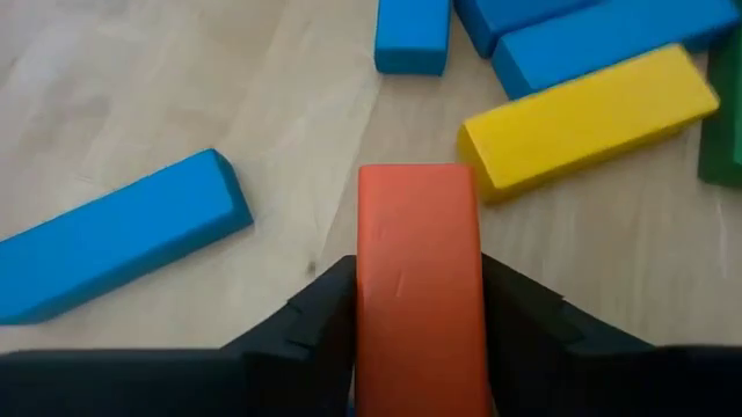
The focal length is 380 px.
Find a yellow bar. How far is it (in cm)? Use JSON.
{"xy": [588, 119], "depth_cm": 11.2}
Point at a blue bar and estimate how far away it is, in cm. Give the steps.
Location: (117, 248)
Endpoints: (95, 199), (131, 280)
Apparent span = √((131 − 95)² + (280 − 199)²) = 89 px
Physical span ≈ 2.6 cm
Depth = focal length × physical span / apparent span = 380 × 2.6 / 89 = 11.1 cm
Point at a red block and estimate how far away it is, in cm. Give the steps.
Location: (420, 291)
Endpoints: (356, 290), (482, 290)
Apparent span = 482 − 356 = 126 px
Physical span ≈ 2.8 cm
Depth = focal length × physical span / apparent span = 380 × 2.8 / 126 = 8.4 cm
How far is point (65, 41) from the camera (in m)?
0.14
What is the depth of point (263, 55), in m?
0.14
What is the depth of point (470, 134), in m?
0.11
